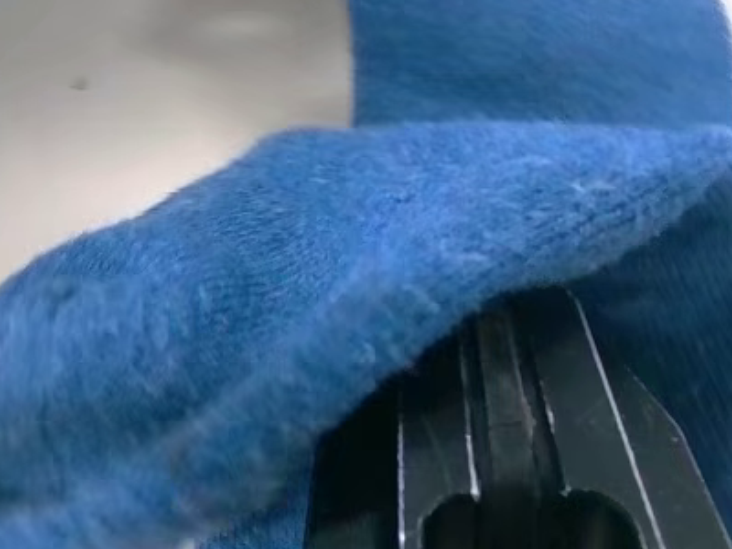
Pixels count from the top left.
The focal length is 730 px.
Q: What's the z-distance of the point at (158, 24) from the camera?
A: 15.6 cm.
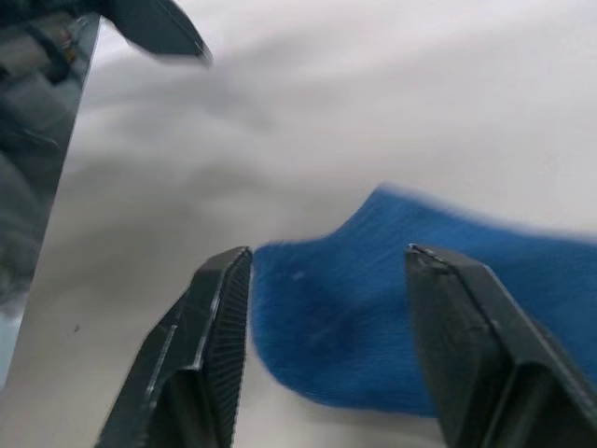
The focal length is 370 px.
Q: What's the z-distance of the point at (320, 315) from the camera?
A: 12.0 cm.
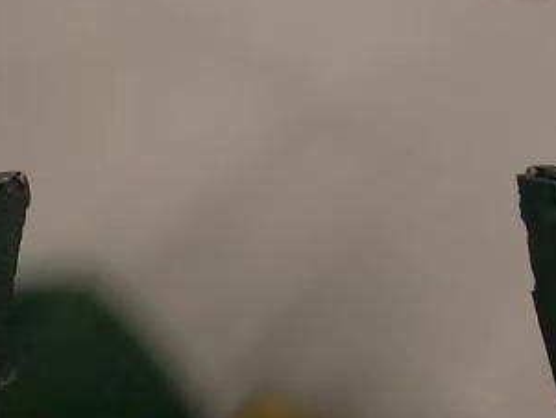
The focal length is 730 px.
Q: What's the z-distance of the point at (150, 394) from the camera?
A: 19.8 cm.
